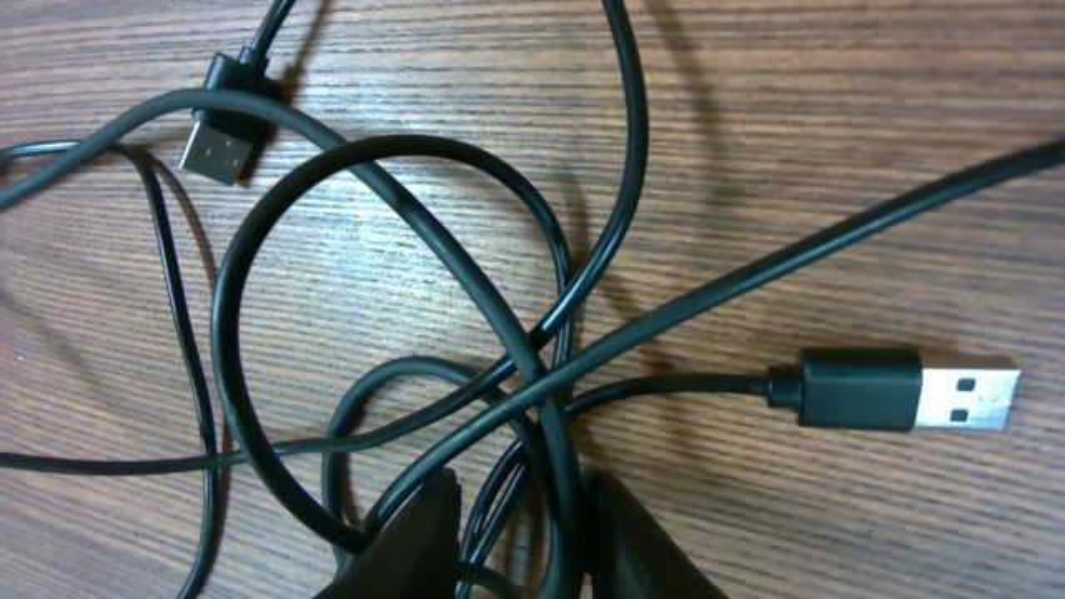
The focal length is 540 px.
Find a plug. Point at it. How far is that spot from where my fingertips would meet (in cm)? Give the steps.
Where the fingertips would meet: pixel (525, 496), depth ≈ 9.5 cm
Plug: pixel (856, 388), depth ≈ 9.0 cm
Forward = object depth - fingertip depth = 9.0 - 9.5 = -0.5 cm
Right of the fingertips ≈ 5.5 cm
Down from the fingertips ≈ -2.0 cm
Straight-line distance = √(forward² + right² + down²) = √((-0.5)² + 5.5² + (-2.0)²) = 5.9 cm
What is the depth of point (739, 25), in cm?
9.9
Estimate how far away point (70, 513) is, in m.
0.164
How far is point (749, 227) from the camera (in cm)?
10.0
